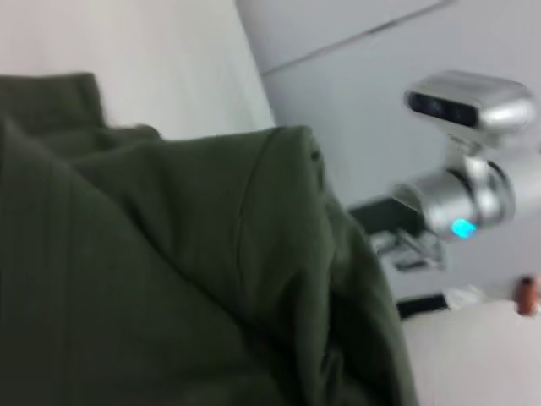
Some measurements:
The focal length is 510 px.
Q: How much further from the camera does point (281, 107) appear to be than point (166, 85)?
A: Approximately 28.6 centimeters
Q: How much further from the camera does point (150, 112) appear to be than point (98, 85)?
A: Approximately 7.6 centimeters
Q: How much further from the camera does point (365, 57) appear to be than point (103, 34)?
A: Approximately 30.8 centimeters
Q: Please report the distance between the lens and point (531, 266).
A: Approximately 72.3 centimeters
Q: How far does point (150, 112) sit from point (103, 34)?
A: Approximately 7.0 centimeters
